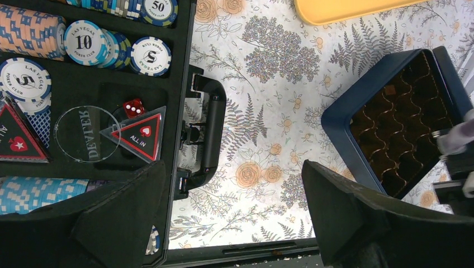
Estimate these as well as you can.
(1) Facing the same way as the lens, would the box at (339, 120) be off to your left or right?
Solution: Right.
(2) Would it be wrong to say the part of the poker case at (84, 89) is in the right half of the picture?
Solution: Yes.
